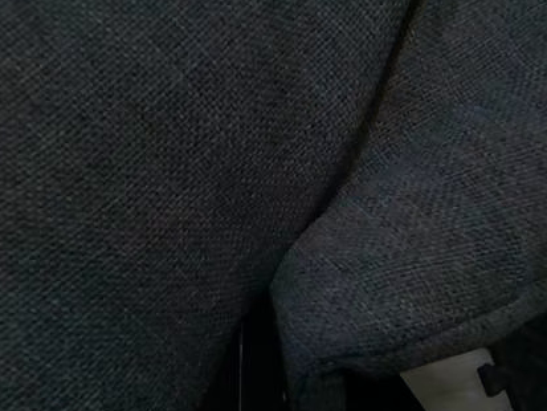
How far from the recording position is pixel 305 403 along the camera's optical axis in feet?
0.206

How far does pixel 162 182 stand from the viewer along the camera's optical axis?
2.82 inches

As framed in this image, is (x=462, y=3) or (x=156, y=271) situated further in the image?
(x=462, y=3)

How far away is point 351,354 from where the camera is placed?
0.062 meters

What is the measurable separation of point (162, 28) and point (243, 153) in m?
0.020

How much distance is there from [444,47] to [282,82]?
0.087ft

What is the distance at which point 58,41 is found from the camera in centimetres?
6.7

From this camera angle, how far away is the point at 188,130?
0.073 m

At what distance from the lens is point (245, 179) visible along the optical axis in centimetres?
8.1

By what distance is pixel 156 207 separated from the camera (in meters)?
0.071

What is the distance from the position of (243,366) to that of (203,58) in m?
0.042

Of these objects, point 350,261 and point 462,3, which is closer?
point 350,261

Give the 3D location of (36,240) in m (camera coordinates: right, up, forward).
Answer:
(-0.029, -0.004, 0.063)

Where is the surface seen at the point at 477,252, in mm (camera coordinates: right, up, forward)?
(26, -6, 70)

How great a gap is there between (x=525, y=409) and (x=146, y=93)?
605mm

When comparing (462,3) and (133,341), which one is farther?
(462,3)

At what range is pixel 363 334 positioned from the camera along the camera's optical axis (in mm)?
63

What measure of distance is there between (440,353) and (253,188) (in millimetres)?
36

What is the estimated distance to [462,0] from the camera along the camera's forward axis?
93 mm

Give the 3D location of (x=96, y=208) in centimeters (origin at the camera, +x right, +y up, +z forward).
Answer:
(-2.2, 0.0, 6.7)

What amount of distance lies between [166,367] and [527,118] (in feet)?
0.213
